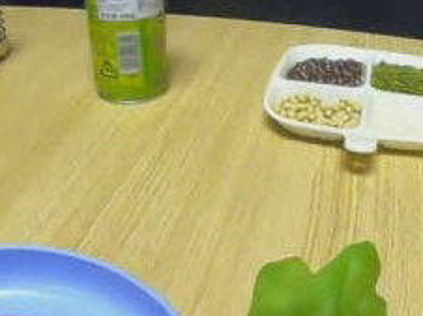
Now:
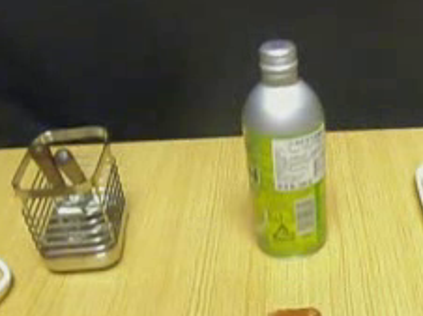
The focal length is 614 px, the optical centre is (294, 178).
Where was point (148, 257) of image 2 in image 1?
out of view
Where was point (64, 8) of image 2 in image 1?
out of view
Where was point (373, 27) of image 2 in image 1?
out of view
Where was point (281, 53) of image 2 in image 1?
out of view
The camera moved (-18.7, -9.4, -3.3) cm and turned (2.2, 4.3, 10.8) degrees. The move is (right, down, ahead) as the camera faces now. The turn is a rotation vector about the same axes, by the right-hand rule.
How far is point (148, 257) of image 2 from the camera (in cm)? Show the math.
Same point in image 1: out of view, so can't triangulate
Depth ≈ 51.3 cm
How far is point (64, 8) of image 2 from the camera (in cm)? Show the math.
Same point in image 1: out of view, so can't triangulate
Depth ≈ 70.3 cm
